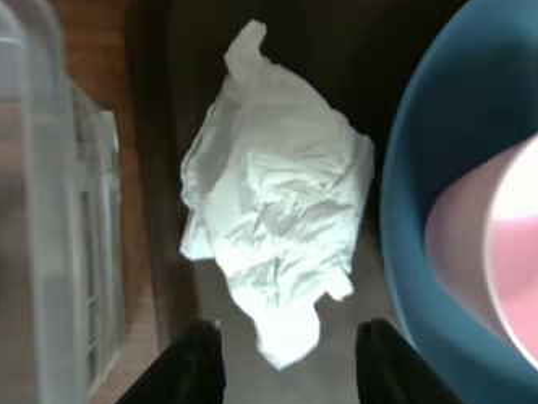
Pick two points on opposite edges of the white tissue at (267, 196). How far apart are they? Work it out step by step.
Actual size ≈ 7.7 cm
Endpoints: (201, 259), (347, 123)
Apparent size = √((347 − 201)² + (259 − 123)²) = 200 px
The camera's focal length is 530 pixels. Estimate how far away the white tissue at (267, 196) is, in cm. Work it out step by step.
Distance from the camera = focal length × actual size / apparent size = 530 × 7.7 / 200 = 20.4 cm
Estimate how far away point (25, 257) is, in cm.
20.8
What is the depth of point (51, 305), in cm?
11.8
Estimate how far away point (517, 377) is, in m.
0.21
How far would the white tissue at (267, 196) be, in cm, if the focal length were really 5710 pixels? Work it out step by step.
Distance from the camera = focal length × actual size / apparent size = 5710 × 7.7 / 200 = 219.8 cm
